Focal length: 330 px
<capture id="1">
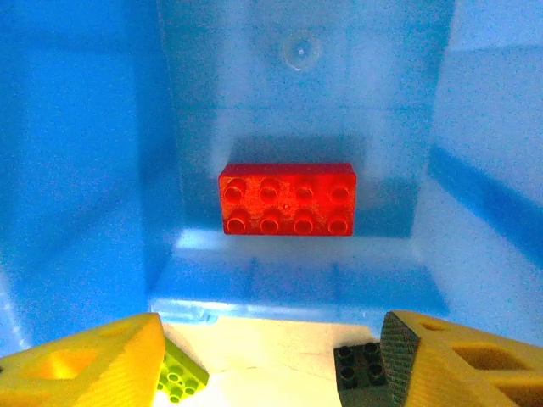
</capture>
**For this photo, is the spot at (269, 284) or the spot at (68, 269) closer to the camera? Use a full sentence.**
Measured from the camera, the closer of the spot at (269, 284) and the spot at (68, 269) is the spot at (68, 269).

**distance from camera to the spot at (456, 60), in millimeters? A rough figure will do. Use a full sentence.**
The distance from the camera to the spot at (456, 60) is 136 millimeters.

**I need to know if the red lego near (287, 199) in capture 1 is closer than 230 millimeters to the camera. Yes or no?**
Yes

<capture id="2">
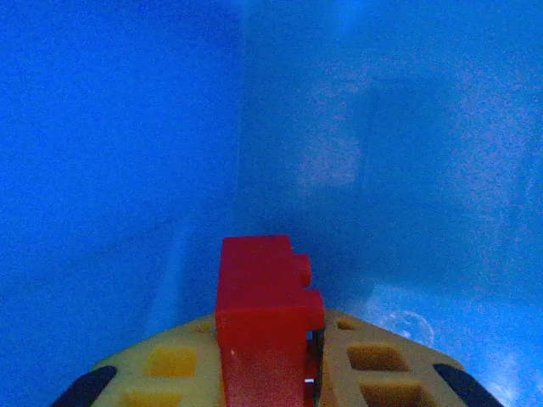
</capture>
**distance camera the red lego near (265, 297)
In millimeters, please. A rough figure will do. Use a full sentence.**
Seen from the camera, the red lego near (265, 297) lies at a depth of 72 millimeters.

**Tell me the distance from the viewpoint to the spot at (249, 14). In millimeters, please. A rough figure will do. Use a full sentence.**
From the viewpoint of this photo, the spot at (249, 14) is 104 millimeters away.

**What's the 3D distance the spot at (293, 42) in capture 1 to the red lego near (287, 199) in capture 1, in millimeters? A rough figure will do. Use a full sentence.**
The actual distance between the spot at (293, 42) in capture 1 and the red lego near (287, 199) in capture 1 is close to 71 millimeters.

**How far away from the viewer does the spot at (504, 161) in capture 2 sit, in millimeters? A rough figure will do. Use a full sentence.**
From where the picture was taken, the spot at (504, 161) in capture 2 is about 90 millimeters away.

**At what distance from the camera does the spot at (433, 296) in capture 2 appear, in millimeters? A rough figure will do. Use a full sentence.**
The z-distance from the camera to the spot at (433, 296) in capture 2 is 104 millimeters.

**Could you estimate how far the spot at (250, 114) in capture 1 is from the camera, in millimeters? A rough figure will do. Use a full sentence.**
From the lens, the spot at (250, 114) in capture 1 is about 163 millimeters away.

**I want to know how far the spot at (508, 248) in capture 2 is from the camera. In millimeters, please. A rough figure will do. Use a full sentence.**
The estimated depth of the spot at (508, 248) in capture 2 from the camera is 94 millimeters.

